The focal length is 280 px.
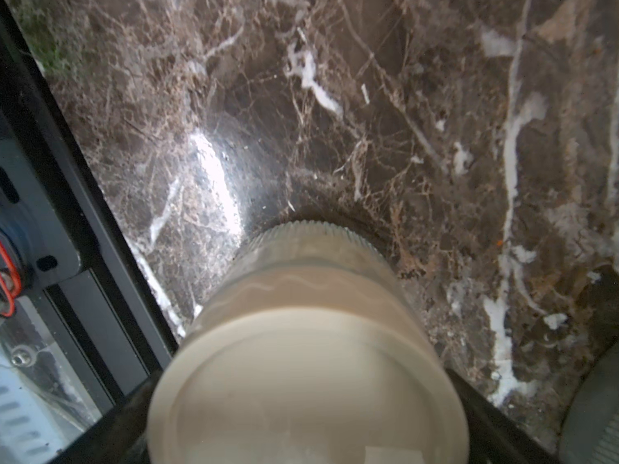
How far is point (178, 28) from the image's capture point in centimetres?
10.9

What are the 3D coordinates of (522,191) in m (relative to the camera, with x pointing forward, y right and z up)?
(0.124, 0.094, 0.017)

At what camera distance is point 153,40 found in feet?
0.361

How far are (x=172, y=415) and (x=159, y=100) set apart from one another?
0.111 metres

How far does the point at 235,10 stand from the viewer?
0.107 meters

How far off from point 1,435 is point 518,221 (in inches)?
12.14

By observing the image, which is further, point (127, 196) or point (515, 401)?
point (515, 401)

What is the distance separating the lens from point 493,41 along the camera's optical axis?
10.9 centimetres

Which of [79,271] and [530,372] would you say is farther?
[530,372]

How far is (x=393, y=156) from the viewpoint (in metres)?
0.120

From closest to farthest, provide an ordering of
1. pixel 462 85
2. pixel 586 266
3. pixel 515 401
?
1. pixel 462 85
2. pixel 586 266
3. pixel 515 401

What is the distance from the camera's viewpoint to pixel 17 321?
14.2cm

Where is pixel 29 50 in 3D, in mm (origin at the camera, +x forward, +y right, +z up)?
(111, -118, 71)

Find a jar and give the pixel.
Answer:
[305, 321]

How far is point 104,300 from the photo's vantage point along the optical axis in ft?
0.459

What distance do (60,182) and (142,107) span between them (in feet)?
0.164

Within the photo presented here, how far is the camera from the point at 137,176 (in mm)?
125

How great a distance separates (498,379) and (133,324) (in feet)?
0.650
